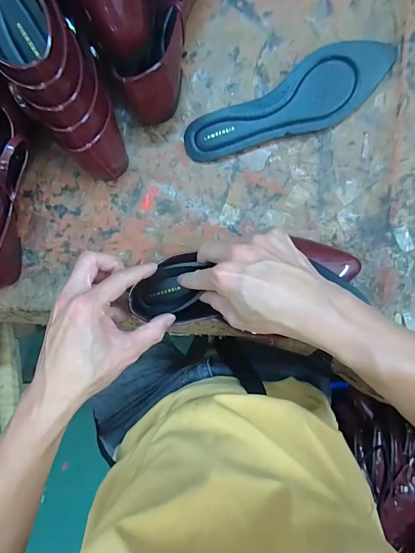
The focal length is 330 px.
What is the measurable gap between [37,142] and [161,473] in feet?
1.356

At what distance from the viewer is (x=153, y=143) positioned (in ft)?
1.364

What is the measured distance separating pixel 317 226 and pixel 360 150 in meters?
0.102

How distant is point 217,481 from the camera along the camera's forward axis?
0.296 m

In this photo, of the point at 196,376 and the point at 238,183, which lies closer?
the point at 238,183

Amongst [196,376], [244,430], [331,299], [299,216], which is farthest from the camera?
[196,376]

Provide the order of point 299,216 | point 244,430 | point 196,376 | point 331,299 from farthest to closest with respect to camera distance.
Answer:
1. point 196,376
2. point 299,216
3. point 244,430
4. point 331,299

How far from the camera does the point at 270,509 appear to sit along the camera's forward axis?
0.860 feet

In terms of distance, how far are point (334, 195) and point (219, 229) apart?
5.65 inches

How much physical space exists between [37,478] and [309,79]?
1.621 ft

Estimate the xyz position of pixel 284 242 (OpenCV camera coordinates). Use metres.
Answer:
(0.071, -0.031, 0.302)

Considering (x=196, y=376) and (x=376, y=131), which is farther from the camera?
(x=196, y=376)

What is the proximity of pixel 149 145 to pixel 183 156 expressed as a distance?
0.045 meters

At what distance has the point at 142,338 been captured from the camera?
31.5cm

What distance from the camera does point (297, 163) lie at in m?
0.401

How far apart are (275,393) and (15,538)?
0.307 meters

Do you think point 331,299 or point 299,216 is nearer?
point 331,299

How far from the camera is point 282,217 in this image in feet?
1.322

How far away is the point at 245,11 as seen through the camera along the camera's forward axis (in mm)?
406

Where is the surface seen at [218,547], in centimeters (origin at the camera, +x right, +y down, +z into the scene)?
(0.8, 19.2, 23.4)

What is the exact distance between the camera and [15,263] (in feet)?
1.359

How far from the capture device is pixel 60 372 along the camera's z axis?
0.901ft

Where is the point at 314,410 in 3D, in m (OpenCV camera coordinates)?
(0.141, 0.176, 0.433)
